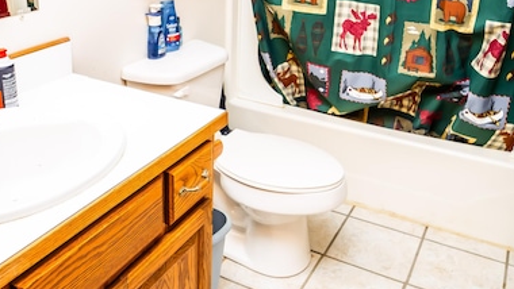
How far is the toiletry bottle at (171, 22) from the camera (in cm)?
194.7
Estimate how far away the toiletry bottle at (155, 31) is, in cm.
188.0
